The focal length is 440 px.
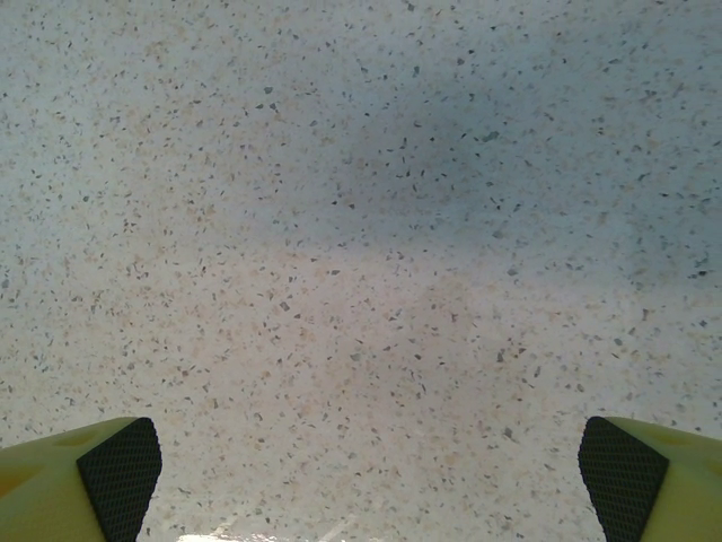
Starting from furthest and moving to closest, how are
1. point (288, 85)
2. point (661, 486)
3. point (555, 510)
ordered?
point (288, 85) → point (555, 510) → point (661, 486)

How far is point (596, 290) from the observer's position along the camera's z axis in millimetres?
184

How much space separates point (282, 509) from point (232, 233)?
0.424ft

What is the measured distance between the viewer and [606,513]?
0.275 ft

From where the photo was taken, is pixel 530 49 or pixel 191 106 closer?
pixel 530 49

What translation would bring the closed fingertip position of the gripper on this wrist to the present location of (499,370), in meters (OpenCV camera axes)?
(0.057, 0.006, 0.095)

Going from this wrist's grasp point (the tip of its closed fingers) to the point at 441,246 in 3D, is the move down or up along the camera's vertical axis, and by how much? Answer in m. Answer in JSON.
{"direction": "up", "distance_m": 0.047}

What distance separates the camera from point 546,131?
193 mm

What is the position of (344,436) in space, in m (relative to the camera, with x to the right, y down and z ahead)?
(-0.008, 0.071, 0.196)

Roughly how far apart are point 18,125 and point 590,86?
0.950ft

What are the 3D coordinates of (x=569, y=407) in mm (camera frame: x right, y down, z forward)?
(86, 55, 182)

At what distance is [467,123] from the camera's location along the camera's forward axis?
0.198m

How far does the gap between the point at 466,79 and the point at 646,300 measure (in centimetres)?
12.3

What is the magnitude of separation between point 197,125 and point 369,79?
88mm

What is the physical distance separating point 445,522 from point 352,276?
113 mm

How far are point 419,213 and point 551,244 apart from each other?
0.058 meters

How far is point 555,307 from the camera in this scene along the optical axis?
18.6 centimetres

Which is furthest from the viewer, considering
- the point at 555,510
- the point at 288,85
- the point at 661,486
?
the point at 288,85

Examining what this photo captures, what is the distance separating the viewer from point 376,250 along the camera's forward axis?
0.657 ft

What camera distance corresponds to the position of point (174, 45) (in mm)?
225

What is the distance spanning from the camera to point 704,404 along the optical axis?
174mm

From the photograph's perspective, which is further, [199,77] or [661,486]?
[199,77]

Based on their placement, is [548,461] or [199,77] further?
[199,77]

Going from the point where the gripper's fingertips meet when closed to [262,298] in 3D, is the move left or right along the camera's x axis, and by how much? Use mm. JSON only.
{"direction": "left", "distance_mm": 48}

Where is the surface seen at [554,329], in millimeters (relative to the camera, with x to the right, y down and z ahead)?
(81, 23, 185)

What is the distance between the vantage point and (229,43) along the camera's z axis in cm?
22.0

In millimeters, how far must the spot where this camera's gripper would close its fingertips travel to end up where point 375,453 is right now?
109
